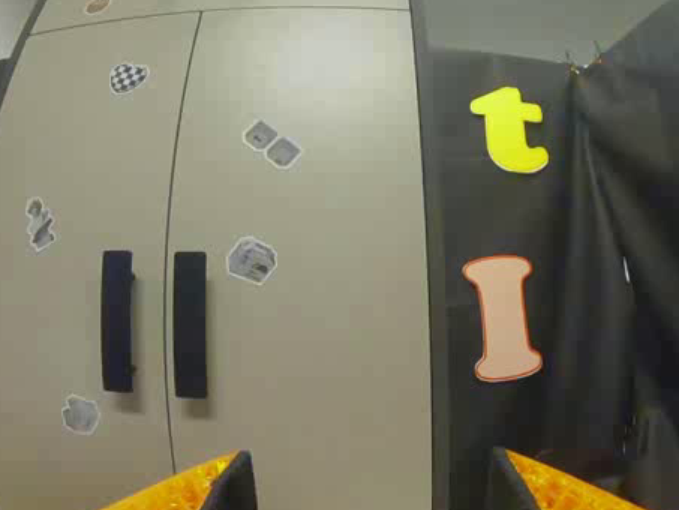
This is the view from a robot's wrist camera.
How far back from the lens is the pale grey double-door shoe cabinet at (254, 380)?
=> 42.5 centimetres
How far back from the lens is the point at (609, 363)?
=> 98.1 centimetres
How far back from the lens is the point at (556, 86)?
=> 120.3 centimetres
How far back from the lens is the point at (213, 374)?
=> 42.5 centimetres
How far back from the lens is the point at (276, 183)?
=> 46.3 centimetres
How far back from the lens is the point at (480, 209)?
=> 112.2 centimetres
